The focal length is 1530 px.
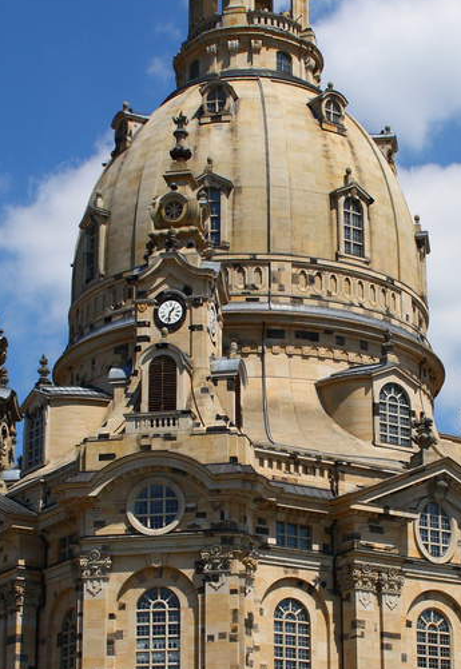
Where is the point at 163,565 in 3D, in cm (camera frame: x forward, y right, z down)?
(6026, -264, 913)

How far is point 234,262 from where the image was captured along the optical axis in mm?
75673

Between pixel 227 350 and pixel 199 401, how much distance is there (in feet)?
30.4

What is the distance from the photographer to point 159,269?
6689cm

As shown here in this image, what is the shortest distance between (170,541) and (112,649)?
15.6 feet

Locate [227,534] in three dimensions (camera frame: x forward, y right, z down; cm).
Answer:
(5994, -11, 787)

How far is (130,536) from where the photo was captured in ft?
198

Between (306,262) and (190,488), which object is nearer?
(190,488)

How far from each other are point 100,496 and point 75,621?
5.86m

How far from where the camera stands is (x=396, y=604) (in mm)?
64084

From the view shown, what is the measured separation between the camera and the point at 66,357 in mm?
80085

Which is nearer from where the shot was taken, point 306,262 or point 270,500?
point 270,500

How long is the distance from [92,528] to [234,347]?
14.1m

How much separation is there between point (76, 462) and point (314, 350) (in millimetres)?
15252

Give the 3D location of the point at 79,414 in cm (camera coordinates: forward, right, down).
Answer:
(7319, -721, 384)

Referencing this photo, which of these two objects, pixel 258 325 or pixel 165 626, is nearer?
pixel 165 626

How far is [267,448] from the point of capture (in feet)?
211

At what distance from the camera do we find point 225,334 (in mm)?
73346

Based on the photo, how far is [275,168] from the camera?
78.1 m

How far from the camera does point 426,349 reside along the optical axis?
261ft

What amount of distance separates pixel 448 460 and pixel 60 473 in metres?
16.8
